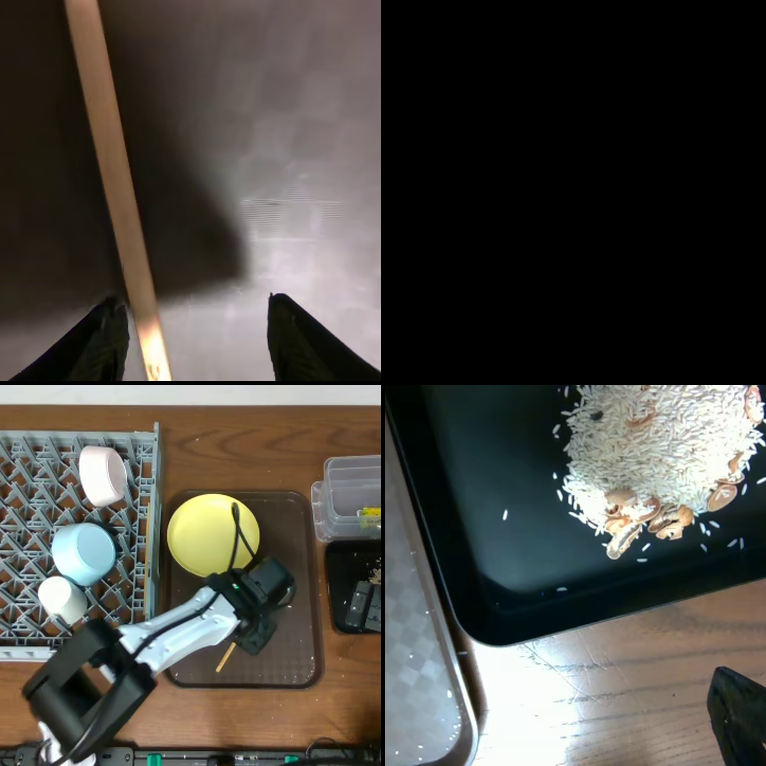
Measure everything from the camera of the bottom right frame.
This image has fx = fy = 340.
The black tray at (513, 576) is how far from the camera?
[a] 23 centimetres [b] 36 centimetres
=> [a] 23 centimetres
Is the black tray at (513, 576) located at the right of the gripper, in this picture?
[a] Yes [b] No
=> [b] No
